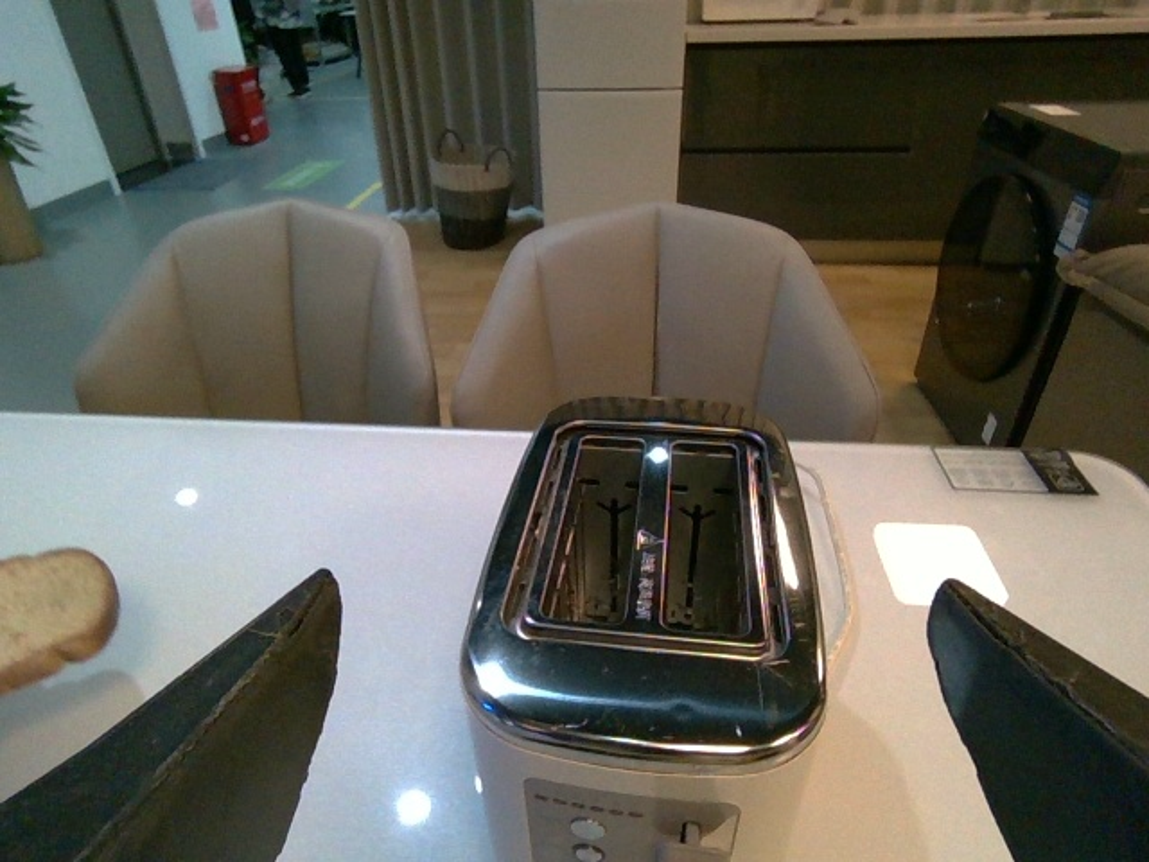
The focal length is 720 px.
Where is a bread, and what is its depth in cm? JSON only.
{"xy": [58, 593], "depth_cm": 42.6}
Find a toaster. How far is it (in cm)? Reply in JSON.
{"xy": [643, 663], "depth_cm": 28.2}
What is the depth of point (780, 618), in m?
0.30
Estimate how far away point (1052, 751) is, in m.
0.08
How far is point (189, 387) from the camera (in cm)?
97.2
